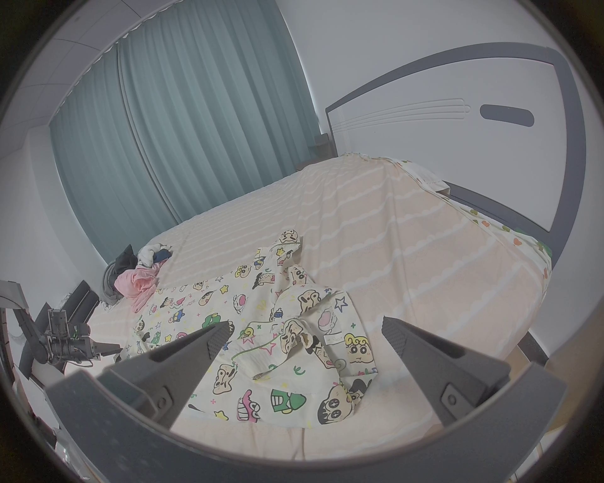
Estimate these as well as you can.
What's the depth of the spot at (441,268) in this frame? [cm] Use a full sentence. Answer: By my estimate, the spot at (441,268) is 22.3 centimetres from the camera.
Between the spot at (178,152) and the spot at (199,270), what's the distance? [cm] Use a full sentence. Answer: A string stretched from the spot at (178,152) to the spot at (199,270) would measure 143.6 centimetres.
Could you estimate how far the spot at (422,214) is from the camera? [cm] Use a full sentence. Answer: The spot at (422,214) is at a depth of 32.5 centimetres.
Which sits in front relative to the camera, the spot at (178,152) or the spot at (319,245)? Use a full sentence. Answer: The spot at (178,152) and the spot at (319,245) differ in depth, and the closer of them is the spot at (319,245).
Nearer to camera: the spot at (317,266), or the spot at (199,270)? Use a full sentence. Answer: Between the spot at (317,266) and the spot at (199,270), the lens is nearest to the spot at (317,266).
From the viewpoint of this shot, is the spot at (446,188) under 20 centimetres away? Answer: No
